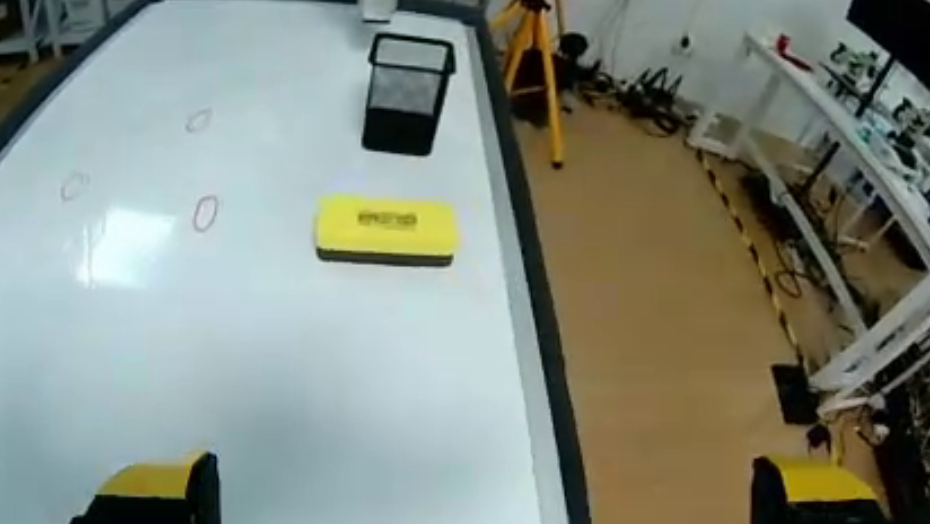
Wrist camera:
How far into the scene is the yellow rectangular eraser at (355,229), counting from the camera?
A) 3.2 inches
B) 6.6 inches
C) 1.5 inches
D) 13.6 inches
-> D
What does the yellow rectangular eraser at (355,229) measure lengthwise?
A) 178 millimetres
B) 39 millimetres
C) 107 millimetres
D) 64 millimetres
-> C
